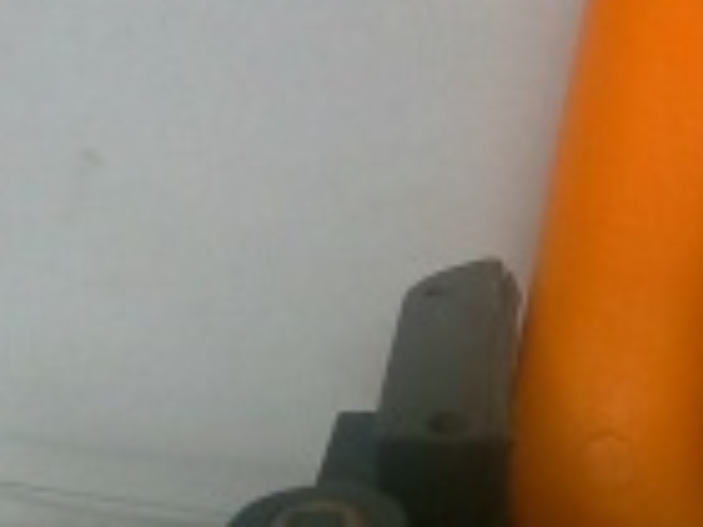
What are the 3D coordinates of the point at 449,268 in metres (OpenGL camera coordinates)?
(0.010, -0.001, -0.113)

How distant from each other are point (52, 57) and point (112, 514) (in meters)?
0.050

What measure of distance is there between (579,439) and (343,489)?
20 mm

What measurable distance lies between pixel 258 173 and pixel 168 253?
0.041ft

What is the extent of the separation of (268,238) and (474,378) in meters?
0.044

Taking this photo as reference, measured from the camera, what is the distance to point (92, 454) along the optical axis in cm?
11.7

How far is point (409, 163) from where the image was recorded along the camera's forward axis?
117 mm

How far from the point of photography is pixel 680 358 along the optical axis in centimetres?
8.2

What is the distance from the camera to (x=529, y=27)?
0.117 m

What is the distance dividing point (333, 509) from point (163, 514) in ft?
0.150

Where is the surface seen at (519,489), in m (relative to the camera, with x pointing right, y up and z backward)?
(0.013, -0.018, -0.084)

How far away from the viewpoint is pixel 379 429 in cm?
7.5

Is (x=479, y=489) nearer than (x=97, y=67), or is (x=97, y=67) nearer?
(x=479, y=489)

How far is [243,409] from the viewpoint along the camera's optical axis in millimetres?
114

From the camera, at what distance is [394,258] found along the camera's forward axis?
0.376ft

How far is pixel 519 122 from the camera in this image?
115 millimetres

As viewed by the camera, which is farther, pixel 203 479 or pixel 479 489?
pixel 203 479

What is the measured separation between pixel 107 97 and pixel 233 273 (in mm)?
24

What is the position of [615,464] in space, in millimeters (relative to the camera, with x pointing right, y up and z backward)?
(20, -15, -81)

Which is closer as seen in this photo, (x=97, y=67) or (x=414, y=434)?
(x=414, y=434)

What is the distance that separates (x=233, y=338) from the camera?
116mm
